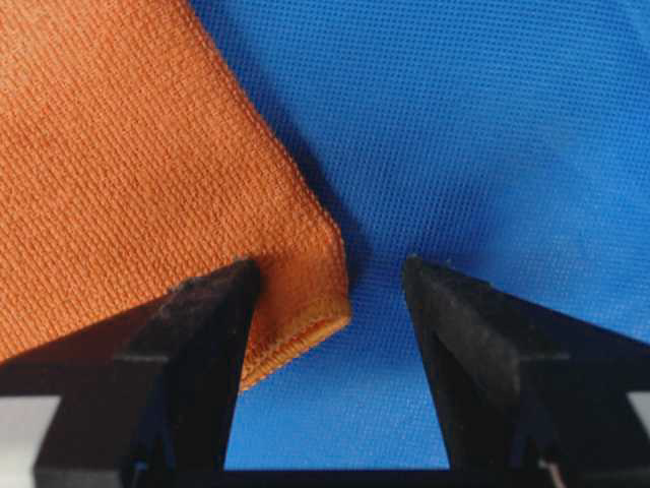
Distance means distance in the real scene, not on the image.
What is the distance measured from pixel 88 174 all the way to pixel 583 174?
0.123m

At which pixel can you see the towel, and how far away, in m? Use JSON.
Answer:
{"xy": [133, 183], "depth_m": 0.161}

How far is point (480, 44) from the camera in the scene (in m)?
0.162

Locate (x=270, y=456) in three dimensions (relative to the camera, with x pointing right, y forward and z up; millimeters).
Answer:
(-13, 176, -54)

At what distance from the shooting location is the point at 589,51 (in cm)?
16.1

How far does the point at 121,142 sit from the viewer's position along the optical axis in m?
0.161

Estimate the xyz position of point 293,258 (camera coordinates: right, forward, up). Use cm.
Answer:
(-0.7, 16.6, -0.1)

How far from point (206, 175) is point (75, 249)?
0.037m

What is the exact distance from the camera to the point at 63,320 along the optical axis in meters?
0.176

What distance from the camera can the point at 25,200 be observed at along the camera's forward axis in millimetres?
163

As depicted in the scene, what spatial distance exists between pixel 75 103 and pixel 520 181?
11.1 centimetres

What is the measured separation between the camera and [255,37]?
16.2 centimetres

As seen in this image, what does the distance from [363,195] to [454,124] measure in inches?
1.13

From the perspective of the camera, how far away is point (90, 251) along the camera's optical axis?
16.3cm

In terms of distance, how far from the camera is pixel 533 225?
16.7cm
